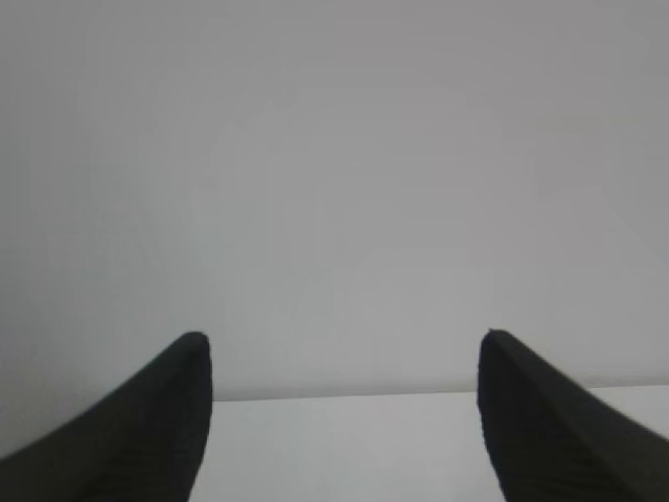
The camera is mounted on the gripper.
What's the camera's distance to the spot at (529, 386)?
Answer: Approximately 9.3 centimetres.
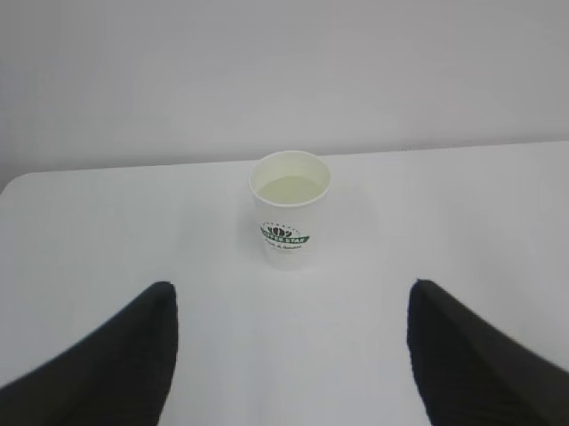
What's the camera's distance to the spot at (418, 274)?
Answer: Approximately 47.8 centimetres.
